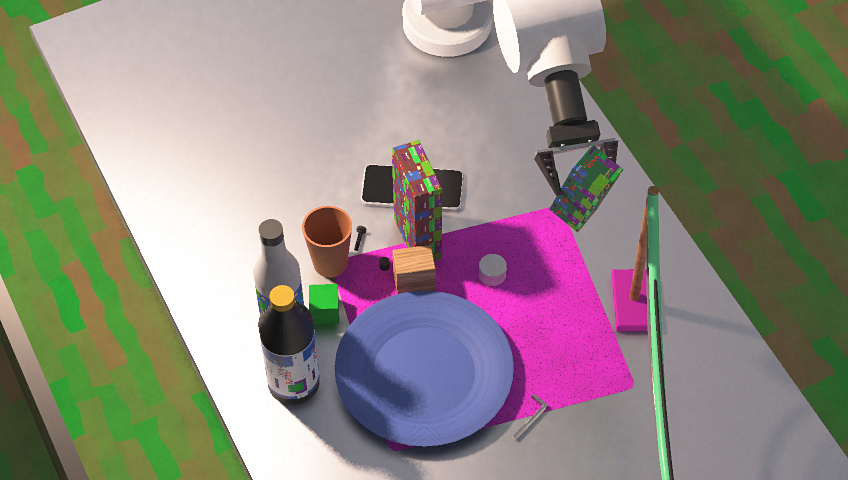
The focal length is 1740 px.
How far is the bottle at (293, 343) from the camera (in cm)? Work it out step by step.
Actual span ≈ 6.7 cm
Opposite edges: (262, 348), (315, 341)
Span in pixels = √((315 − 262)² + (348 − 341)²) = 53 px
Depth = focal length × actual span / span in pixels = 1740 × 6.7 / 53 = 220.0 cm
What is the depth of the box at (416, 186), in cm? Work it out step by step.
Actual span ≈ 14.3 cm
Opposite edges: (415, 141), (419, 245)
Span in pixels = √((419 − 415)² + (245 − 141)²) = 104 px
Depth = focal length × actual span / span in pixels = 1740 × 14.3 / 104 = 239.2 cm
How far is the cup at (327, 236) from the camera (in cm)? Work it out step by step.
Actual span ≈ 9.7 cm
Opposite edges: (327, 206), (327, 276)
Span in pixels = 276 − 206 = 70 px
Depth = focal length × actual span / span in pixels = 1740 × 9.7 / 70 = 241.1 cm
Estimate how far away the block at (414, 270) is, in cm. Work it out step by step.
Actual span ≈ 5.9 cm
Opposite edges: (412, 247), (416, 290)
Span in pixels = √((416 − 412)² + (290 − 247)²) = 43 px
Depth = focal length × actual span / span in pixels = 1740 × 5.9 / 43 = 238.7 cm
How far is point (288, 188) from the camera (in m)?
2.46
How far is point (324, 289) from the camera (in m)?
2.32
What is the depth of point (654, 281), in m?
2.13
